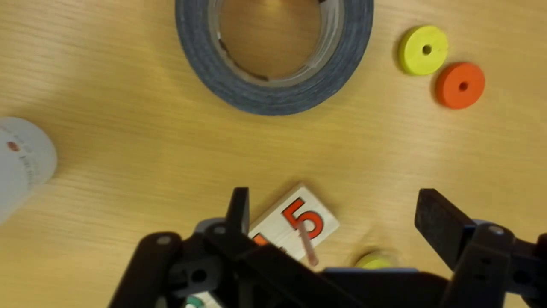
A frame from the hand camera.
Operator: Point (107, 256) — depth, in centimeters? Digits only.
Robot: 28.5
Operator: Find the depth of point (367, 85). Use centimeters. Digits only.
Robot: 25.6
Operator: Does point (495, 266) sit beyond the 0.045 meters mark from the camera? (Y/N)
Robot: Y
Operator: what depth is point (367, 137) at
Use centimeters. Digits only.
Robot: 27.0
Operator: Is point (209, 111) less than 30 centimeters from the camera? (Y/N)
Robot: Y
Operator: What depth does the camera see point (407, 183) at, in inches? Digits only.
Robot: 11.3
